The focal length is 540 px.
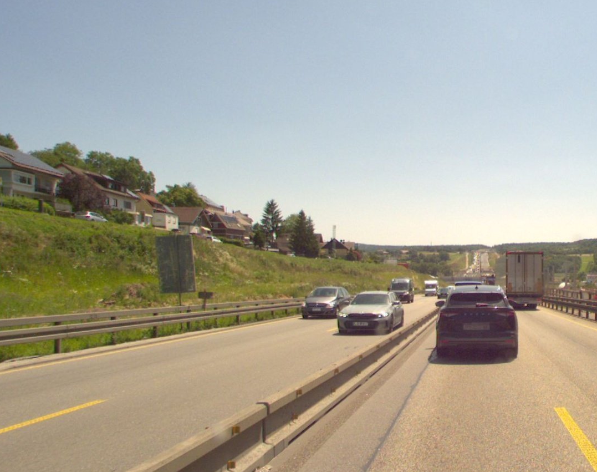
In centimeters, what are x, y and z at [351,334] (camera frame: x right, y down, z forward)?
(181, 322, 1800)

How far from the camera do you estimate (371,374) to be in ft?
30.5

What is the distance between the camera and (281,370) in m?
10.7

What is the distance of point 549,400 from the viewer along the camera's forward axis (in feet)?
21.4

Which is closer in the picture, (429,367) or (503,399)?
(503,399)

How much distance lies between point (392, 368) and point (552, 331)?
31.6 ft

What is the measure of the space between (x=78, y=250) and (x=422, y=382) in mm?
42311

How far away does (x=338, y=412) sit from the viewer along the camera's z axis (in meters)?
6.71

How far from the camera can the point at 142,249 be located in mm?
56038

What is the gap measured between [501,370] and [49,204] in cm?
7850

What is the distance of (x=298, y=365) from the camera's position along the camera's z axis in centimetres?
1123

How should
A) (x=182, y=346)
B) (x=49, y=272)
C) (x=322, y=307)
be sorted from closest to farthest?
(x=182, y=346) → (x=322, y=307) → (x=49, y=272)

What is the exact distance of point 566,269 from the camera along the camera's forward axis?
53423 mm

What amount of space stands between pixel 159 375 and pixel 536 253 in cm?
3145

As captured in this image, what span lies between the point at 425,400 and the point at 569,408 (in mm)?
1942

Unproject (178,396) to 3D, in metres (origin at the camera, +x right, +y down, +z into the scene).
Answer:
(-1.64, 2.35, 8.66)

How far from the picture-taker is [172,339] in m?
18.0

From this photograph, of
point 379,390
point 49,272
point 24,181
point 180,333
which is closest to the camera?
point 379,390

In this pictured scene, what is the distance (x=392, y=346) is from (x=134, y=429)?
262 inches

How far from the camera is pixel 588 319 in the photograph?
886 inches

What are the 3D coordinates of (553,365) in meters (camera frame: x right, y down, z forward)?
(4.89, 2.45, 9.43)

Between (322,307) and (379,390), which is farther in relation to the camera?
(322,307)

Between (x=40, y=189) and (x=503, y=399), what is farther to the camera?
(x=40, y=189)
